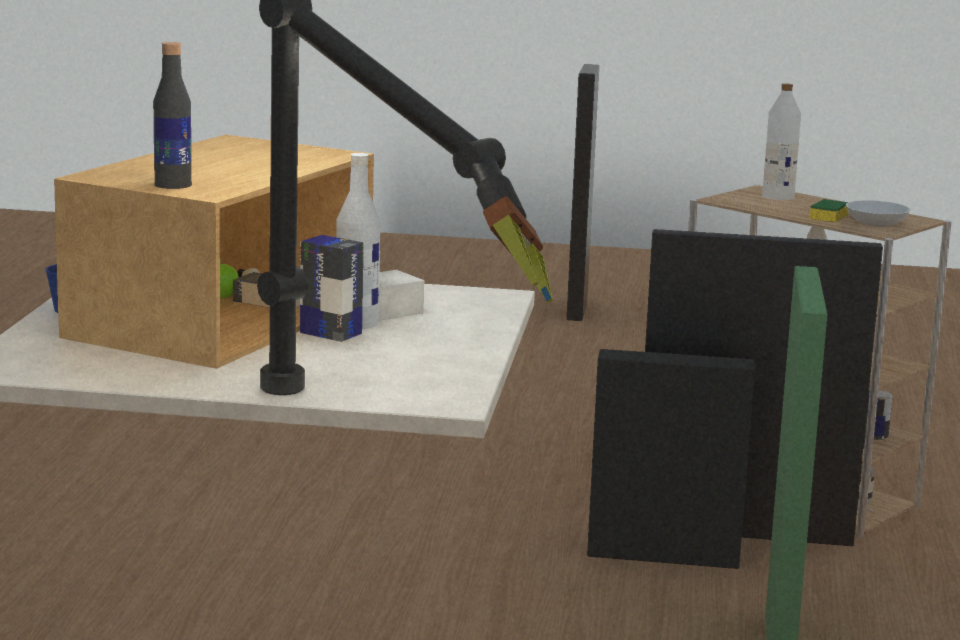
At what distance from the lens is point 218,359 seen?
2.906 meters

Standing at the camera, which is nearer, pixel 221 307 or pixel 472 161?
pixel 472 161

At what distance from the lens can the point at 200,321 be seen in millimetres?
2898

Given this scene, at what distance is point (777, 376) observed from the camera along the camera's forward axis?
458.1 centimetres

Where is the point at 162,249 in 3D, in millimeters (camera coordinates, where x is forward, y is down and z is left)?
(2898, -113, 509)

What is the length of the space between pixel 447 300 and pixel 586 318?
335.4 centimetres

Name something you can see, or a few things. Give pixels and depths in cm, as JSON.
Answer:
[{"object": "box", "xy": [332, 287], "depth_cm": 305.5}]

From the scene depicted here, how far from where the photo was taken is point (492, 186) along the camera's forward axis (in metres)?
2.545

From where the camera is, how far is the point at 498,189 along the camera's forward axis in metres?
2.538

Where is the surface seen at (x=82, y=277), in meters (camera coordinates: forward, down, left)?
(2.985, -0.070, 0.656)

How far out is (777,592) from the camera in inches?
150.91

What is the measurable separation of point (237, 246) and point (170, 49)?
633 mm

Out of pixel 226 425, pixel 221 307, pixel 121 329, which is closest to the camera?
pixel 121 329

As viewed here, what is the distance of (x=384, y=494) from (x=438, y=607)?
723 mm

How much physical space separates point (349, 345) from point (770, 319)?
5.800ft

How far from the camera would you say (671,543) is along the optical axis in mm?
4519

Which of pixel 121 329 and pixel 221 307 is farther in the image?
pixel 221 307

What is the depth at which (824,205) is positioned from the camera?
15.485 ft
